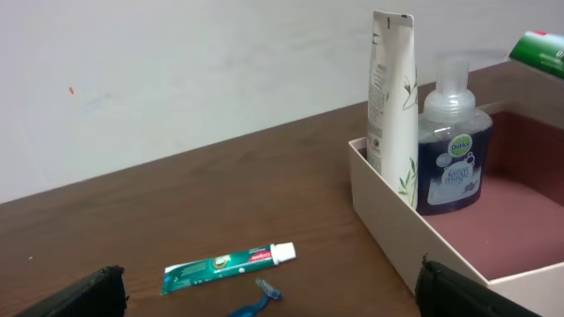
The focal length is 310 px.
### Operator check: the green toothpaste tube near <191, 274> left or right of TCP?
left

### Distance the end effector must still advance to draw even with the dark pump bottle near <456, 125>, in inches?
7.9 inches

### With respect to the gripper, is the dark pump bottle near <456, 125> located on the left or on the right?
right

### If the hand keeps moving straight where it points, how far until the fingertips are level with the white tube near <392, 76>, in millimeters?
171 millimeters

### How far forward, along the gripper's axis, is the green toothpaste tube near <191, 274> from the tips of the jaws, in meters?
0.169 meters

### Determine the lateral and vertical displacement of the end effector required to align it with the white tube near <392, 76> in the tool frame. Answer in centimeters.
right by 9.9 centimeters; up by 3.4 centimeters

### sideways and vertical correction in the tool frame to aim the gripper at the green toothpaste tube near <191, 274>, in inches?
left by 3.0 inches; down by 6.5 inches

